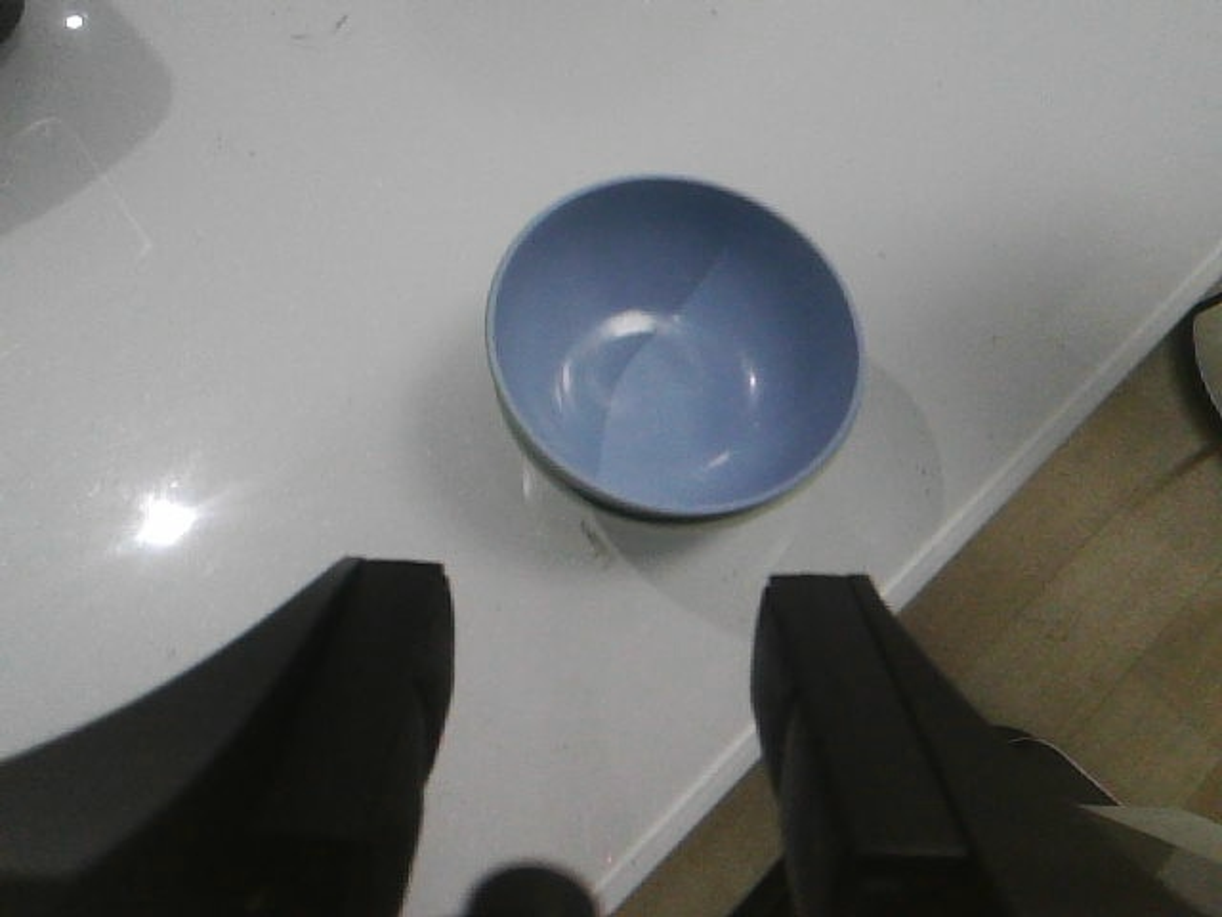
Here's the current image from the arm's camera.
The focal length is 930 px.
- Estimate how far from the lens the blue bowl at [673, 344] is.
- From where the picture was taken, the blue bowl at [673, 344] is about 38.4 centimeters away.
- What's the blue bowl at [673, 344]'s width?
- The width of the blue bowl at [673, 344] is 13.3 centimeters.
